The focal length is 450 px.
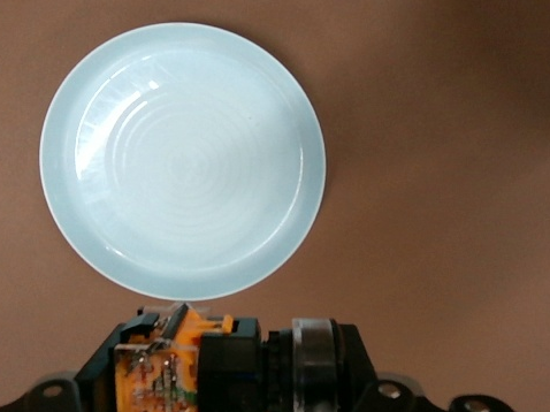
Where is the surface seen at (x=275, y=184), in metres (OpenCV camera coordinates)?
(0.000, -0.015, 0.312)

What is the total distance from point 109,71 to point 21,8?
0.222ft

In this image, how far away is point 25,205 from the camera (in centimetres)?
30.8

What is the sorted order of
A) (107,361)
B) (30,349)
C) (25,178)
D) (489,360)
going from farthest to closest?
(489,360)
(30,349)
(25,178)
(107,361)

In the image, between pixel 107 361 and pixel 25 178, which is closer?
pixel 107 361

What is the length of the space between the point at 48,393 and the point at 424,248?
11.40 inches

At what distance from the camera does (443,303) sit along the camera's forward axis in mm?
360

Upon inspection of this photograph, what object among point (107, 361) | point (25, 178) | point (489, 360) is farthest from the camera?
point (489, 360)

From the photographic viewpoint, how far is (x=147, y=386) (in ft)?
0.411

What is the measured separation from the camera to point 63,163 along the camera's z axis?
293 millimetres

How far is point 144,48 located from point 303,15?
0.105 metres

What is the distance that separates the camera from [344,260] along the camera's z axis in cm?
34.2

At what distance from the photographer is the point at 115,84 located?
28.3cm

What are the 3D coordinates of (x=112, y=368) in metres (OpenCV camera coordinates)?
(-0.047, 0.047, 0.129)

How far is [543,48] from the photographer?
12.09 inches

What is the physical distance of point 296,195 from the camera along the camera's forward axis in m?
0.313

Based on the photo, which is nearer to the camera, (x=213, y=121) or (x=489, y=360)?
(x=213, y=121)

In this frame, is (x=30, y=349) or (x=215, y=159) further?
(x=30, y=349)

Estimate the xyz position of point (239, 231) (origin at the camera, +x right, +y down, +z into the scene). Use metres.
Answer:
(-0.025, 0.018, 0.321)

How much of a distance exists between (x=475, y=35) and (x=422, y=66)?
4.1 centimetres

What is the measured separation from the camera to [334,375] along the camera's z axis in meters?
0.126

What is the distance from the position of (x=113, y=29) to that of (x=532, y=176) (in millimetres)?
315
